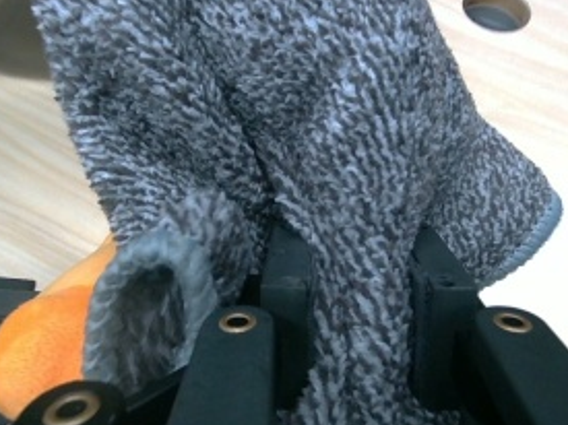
Q: Estimate how far from the lens point [509, 296] is. Measure in mm. Roughly is fine.
A: The camera is 223 millimeters from point [509, 296].
Q: Measure how far the cloth at [288, 100] and point [286, 411] are from each other. Measure in mm. Roughly is fine.
A: Looks like 57 millimeters.
Q: From where this photo was taken, how far away is point [449, 380], in mm? Roughly is fine.
A: Depth: 77 millimeters.
Q: From where this photo was taken, how far away is point [395, 176], in mm? Roughly is fine.
A: It's about 85 millimeters away.
Q: Would you say the cloth at [288, 100] sits under 50 millimeters away from the camera? Write 1 for yes and 0 for no.
A: 0
